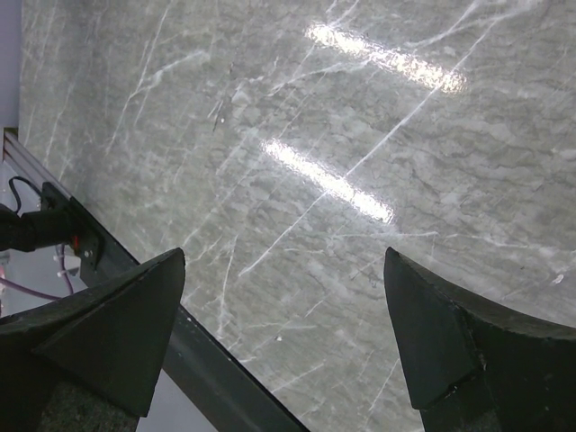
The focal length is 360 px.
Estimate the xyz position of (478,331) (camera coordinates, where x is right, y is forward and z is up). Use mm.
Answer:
(37, 72, -24)

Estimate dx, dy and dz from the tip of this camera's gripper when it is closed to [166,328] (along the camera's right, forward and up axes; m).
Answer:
(-0.042, -0.019, -0.024)

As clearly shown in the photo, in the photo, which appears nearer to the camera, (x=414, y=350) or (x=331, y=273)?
(x=414, y=350)

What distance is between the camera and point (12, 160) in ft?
2.37

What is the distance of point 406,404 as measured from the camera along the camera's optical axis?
0.31 metres

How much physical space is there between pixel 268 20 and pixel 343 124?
0.13 metres

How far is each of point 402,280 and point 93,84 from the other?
55.8 centimetres

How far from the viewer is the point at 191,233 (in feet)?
1.45

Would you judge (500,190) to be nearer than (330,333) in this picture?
Yes

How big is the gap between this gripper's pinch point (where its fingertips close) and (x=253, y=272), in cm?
25.2

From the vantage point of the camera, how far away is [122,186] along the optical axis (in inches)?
20.17

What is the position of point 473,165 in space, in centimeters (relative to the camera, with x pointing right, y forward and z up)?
(12.9, 25.5, 3.6)

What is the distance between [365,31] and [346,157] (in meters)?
0.10

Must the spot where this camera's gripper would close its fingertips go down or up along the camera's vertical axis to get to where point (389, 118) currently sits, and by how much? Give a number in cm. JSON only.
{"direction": "up", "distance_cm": 9.5}

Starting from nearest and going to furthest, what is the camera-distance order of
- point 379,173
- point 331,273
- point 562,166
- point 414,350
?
point 414,350 → point 562,166 → point 379,173 → point 331,273

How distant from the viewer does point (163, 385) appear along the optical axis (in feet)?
1.73

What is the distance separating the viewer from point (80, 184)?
58.3 centimetres

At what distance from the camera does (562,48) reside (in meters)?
0.22

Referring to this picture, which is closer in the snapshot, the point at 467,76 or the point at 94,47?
the point at 467,76

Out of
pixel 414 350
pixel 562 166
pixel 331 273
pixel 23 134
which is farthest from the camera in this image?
pixel 23 134

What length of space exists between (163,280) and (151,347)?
2.3cm

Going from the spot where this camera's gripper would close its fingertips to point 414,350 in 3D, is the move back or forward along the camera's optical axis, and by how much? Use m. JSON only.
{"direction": "back", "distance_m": 0.039}

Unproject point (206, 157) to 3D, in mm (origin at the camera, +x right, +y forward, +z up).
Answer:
(-102, 406, 66)

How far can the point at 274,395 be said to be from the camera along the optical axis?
40.5cm

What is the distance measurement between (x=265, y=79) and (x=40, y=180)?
56.2 cm

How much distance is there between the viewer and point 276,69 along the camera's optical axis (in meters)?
0.34

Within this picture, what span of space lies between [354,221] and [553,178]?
148 mm
